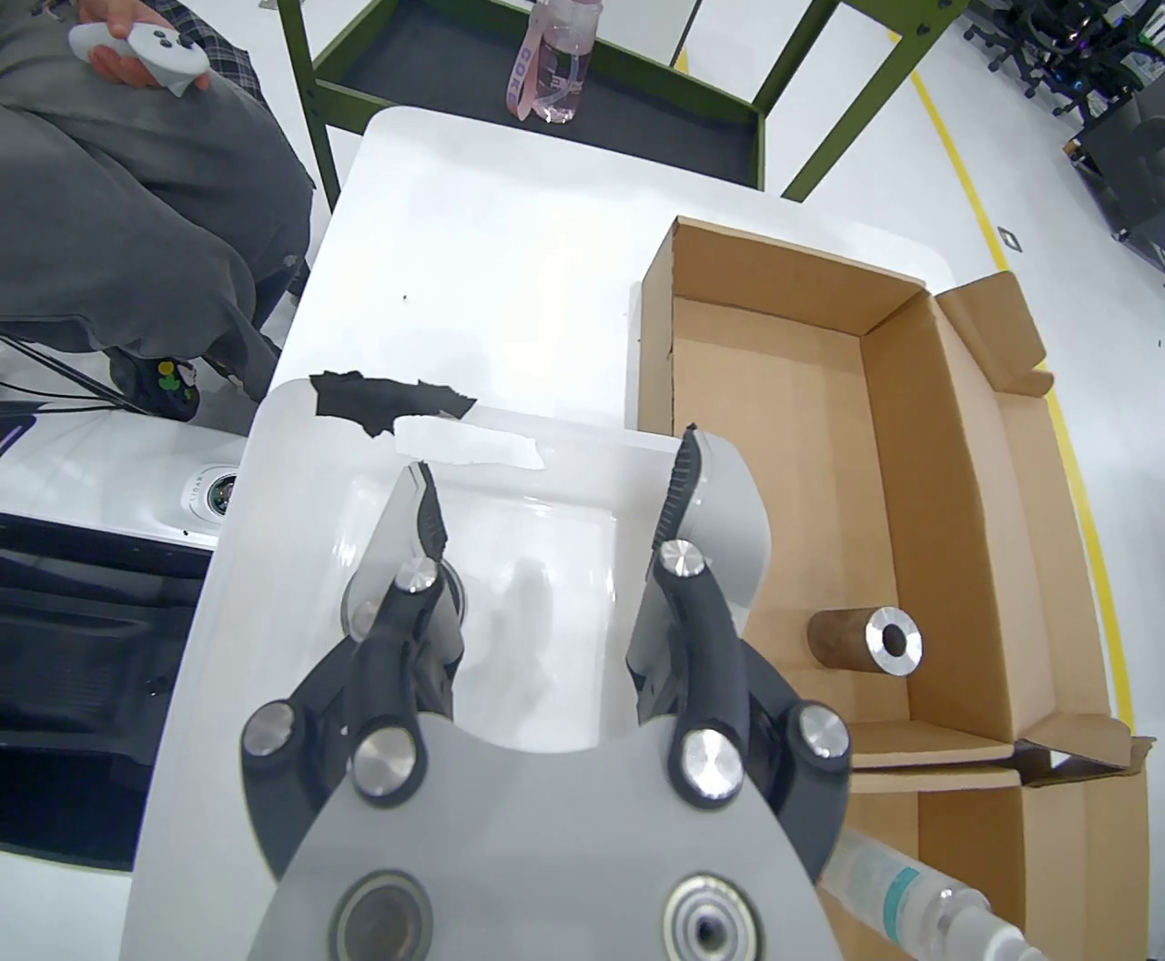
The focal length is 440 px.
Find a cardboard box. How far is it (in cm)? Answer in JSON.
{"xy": [887, 419], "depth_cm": 33.7}
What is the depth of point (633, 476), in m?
0.234
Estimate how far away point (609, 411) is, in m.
0.315
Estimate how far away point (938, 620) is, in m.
0.274
